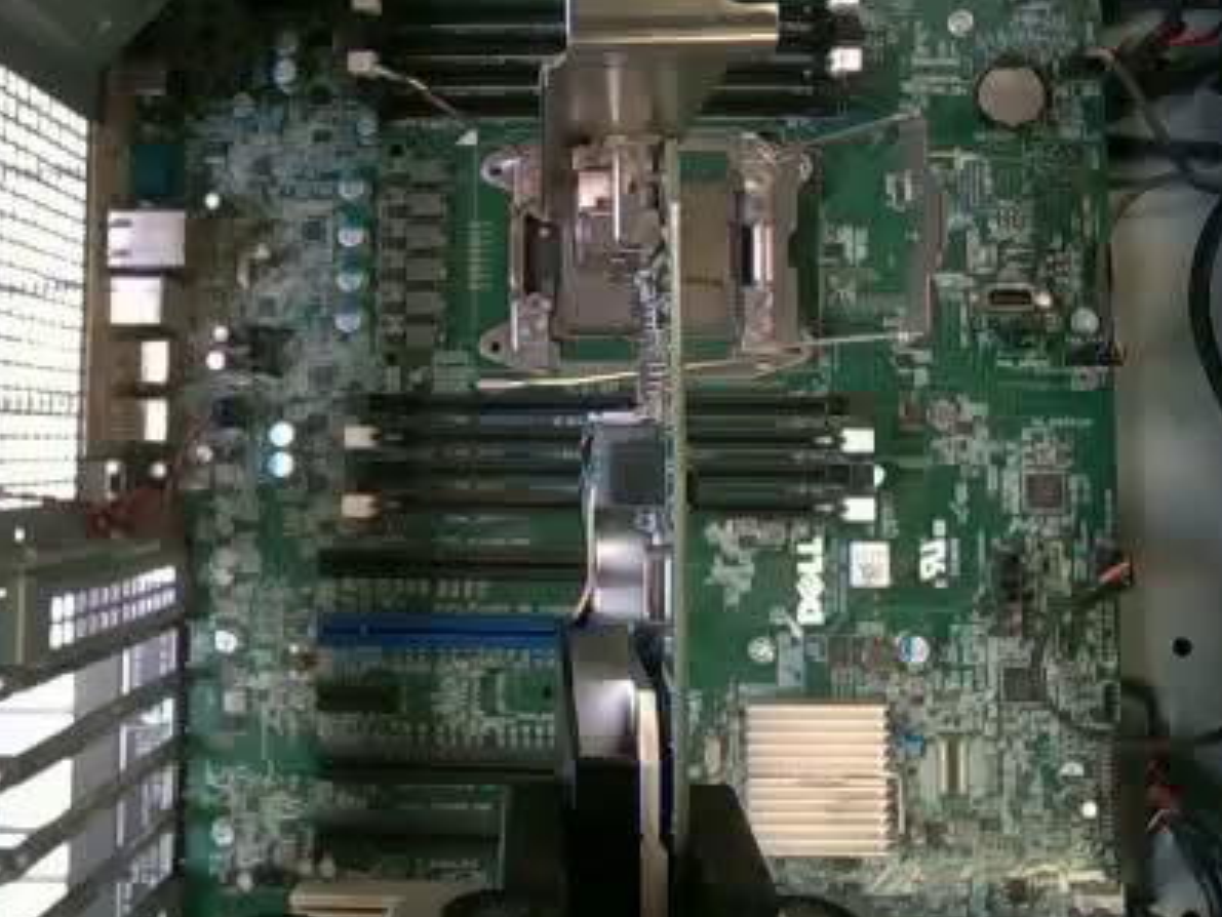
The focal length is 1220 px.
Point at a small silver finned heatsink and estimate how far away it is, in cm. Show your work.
Pixel: (814, 780)
Edges: (818, 703), (818, 860)
Size in pixels = 860 - 703 = 157 px
Actual size ≈ 4.6 cm
Distance from the camera = focal length × actual size / size in pixels = 1220 × 4.6 / 157 = 35.7 cm
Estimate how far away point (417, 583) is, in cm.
37.4
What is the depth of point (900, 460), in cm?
36.4
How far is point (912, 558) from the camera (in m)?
0.36
